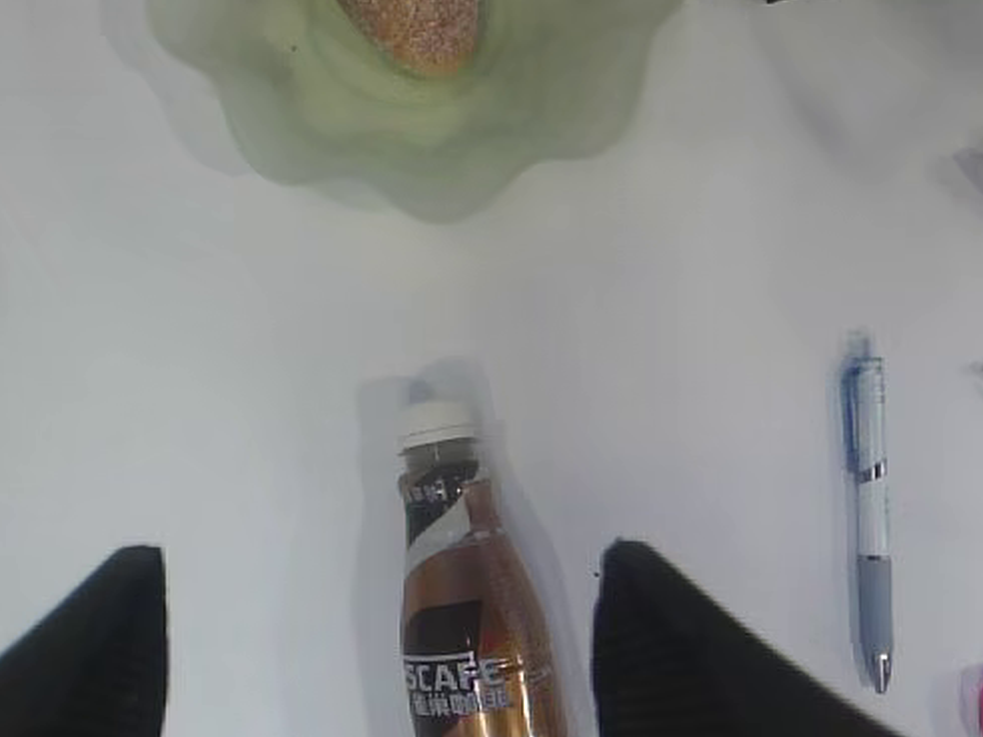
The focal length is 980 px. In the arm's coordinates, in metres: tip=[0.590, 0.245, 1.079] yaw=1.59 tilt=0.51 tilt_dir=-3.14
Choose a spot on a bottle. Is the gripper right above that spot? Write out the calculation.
Bottle: at (484, 688)
Spot straight below the gripper: (361, 531)
Offset right in the image ≈ 0.044 m
Offset up in the image ≈ -0.054 m
Image right, in the arm's axes = (cos(yaw), sin(yaw)) = (cos(1.59), sin(1.59)) = (-0.019, 1.000)
Image up, in the arm's axes = (-sin(yaw), cos(yaw)) = (-1.000, -0.019)
Move = offset right · image right + offset up · image up = 0.044 · (-0.019, 1.000) + (-0.054) · (-1.000, -0.019) = (0.053, 0.045) m
Target = tip + move = (0.590, 0.245) + (0.053, 0.045) = (0.643, 0.290) m
Distance to move = √(0.053² + 0.045²) = 0.070 m
Lined up (within 0.02 m)? 0.070 ≥ 0.02, so no
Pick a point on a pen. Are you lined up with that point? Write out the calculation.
Pen: at (866, 378)
Spot straight below the gripper: (361, 531)
Offset right in the image ≈ 0.213 m
Offset up in the image ≈ 0.067 m
Image right, in the arm's axes = (cos(yaw), sin(yaw)) = (cos(1.59), sin(1.59)) = (-0.019, 1.000)
Image up, in the arm's axes = (-sin(yaw), cos(yaw)) = (-1.000, -0.019)
Move = offset right · image right + offset up · image up = 0.213 · (-0.019, 1.000) + 0.067 · (-1.000, -0.019) = (-0.071, 0.212) m
Target = tip + move = (0.590, 0.245) + (-0.071, 0.212) = (0.519, 0.457) m
Distance to move = √((-0.071)² + 0.212²) = 0.224 m
Lined up (within 0.02 m)? 0.224 ≥ 0.02, so no
